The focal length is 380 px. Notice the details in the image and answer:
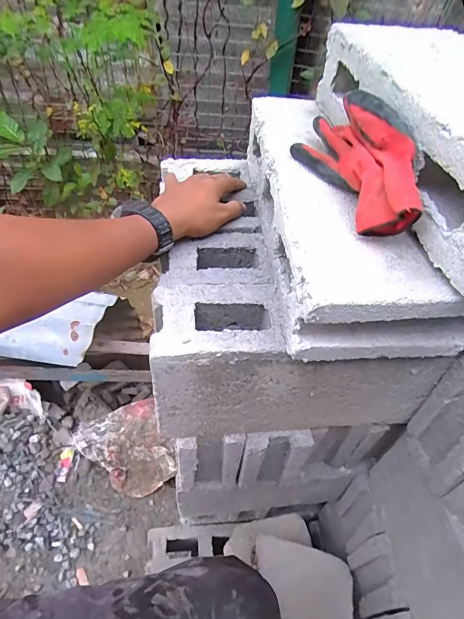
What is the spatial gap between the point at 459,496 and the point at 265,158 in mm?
465

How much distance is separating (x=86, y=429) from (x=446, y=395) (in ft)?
3.809

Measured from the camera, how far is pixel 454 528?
472 millimetres

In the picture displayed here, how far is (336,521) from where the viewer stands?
2.780 feet

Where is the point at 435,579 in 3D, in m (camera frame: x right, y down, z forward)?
(0.268, 0.356, 0.502)

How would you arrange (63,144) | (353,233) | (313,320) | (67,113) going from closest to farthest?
(313,320), (353,233), (67,113), (63,144)

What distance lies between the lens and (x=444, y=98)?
35.1 cm

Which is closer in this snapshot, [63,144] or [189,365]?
[189,365]

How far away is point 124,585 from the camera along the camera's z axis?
493mm

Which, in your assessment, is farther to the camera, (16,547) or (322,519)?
(16,547)

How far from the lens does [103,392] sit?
1.513 m

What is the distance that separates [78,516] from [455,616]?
44.56 inches

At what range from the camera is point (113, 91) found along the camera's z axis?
1402 millimetres

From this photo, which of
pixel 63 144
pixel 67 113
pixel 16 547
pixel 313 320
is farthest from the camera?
pixel 63 144

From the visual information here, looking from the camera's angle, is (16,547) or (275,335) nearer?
(275,335)

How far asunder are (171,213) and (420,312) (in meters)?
0.298

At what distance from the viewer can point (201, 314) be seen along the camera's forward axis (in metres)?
0.440

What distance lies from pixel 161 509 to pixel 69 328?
28.85 inches

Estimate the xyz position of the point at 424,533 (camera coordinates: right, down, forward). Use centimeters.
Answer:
(26.7, 31.1, 52.9)

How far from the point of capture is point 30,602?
429 mm

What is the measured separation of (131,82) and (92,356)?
43.47 inches

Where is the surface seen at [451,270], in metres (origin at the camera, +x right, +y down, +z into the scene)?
(0.185, -0.033, 0.322)

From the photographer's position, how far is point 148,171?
1743 millimetres
